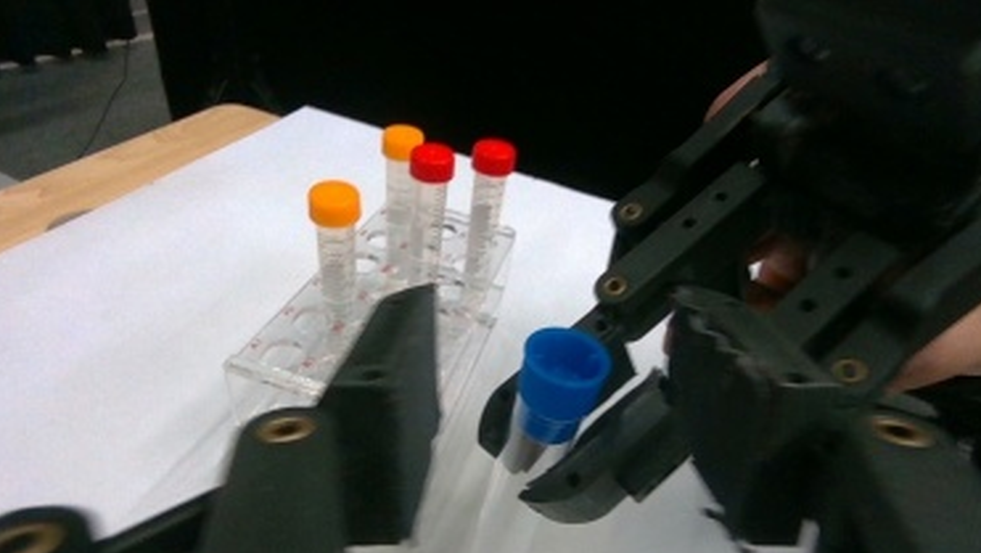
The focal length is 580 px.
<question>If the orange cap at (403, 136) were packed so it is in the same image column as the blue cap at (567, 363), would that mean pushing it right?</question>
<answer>yes</answer>
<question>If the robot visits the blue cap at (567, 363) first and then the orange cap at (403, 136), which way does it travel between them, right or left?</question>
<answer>left</answer>
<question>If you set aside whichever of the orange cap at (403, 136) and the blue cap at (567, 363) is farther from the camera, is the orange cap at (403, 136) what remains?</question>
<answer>no</answer>
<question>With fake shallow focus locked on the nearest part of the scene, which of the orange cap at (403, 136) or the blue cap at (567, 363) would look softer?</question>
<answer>the orange cap</answer>
